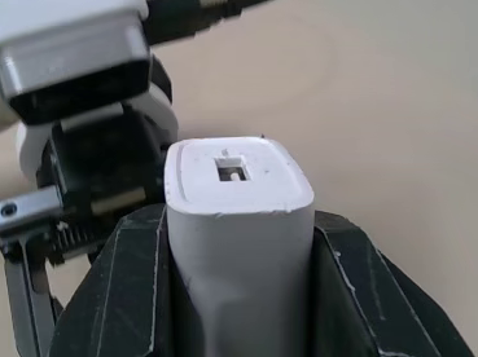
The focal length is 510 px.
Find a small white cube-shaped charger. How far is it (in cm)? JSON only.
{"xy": [236, 234], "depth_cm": 7.1}
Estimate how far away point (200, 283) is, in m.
0.073
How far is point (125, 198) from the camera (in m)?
0.169
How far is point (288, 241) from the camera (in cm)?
7.2
